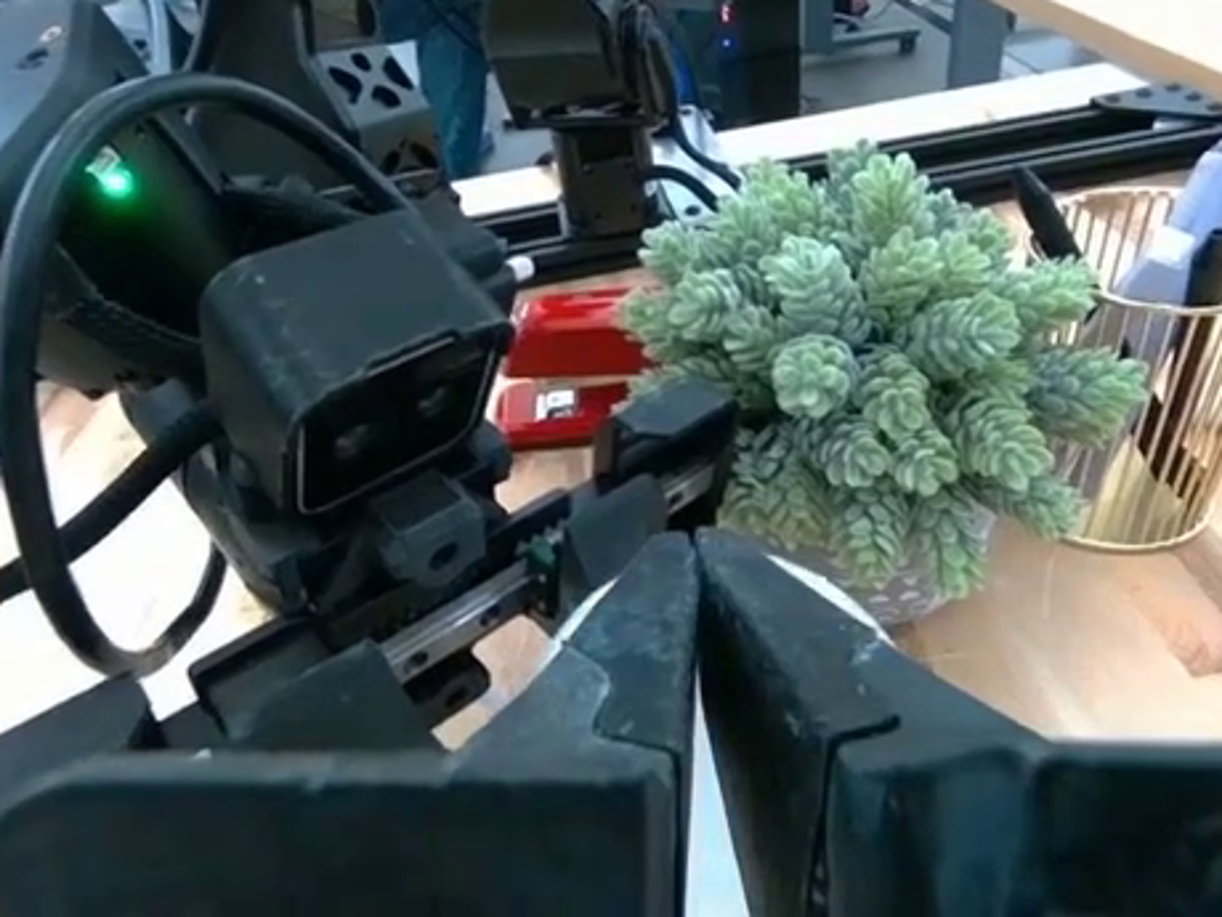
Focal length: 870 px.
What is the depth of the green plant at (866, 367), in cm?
23.9
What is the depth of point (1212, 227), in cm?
24.6
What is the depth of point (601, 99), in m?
0.433
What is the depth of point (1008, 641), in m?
0.281
